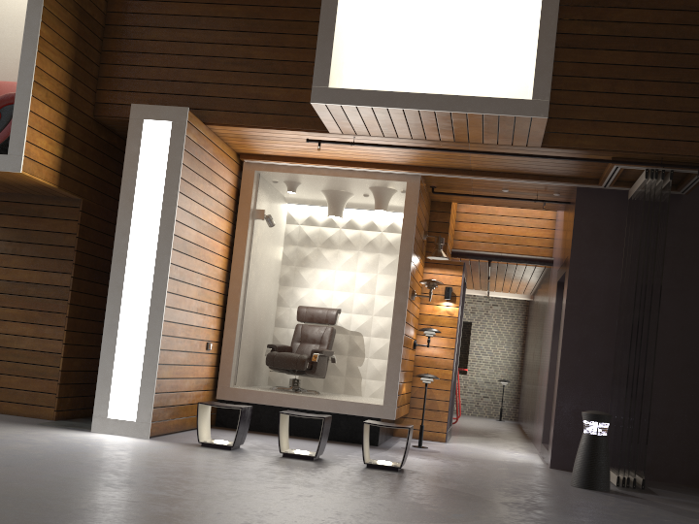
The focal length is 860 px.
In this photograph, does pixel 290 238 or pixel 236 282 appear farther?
pixel 290 238

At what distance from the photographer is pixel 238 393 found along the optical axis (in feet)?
31.1

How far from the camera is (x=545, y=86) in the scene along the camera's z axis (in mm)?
7166

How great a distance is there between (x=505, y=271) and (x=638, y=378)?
17.7ft

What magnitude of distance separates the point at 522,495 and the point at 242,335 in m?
4.19

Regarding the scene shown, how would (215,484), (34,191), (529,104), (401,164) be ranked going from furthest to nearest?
(401,164) > (34,191) > (529,104) > (215,484)

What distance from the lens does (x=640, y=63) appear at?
26.2 ft

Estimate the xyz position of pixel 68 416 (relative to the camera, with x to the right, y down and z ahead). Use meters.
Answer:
(-2.87, 1.58, 8.71)

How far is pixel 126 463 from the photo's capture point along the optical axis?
6133mm

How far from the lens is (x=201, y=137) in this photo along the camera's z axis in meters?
8.51

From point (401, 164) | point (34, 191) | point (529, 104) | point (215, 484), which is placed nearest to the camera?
point (215, 484)

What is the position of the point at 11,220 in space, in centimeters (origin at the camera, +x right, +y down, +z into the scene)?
(-343, -41, 878)

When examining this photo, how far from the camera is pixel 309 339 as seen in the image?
10.6 meters

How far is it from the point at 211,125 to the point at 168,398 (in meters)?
2.70

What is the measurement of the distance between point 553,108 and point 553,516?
13.0 feet

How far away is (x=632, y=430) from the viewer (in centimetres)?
780

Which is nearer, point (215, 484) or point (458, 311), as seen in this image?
point (215, 484)

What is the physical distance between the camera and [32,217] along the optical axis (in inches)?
345

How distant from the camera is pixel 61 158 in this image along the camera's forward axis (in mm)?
8257

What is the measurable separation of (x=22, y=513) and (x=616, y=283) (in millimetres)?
6766

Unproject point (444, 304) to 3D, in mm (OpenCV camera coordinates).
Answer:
(1211, 542, 10975)

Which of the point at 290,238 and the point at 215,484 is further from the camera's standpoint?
the point at 290,238

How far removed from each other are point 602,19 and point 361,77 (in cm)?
242
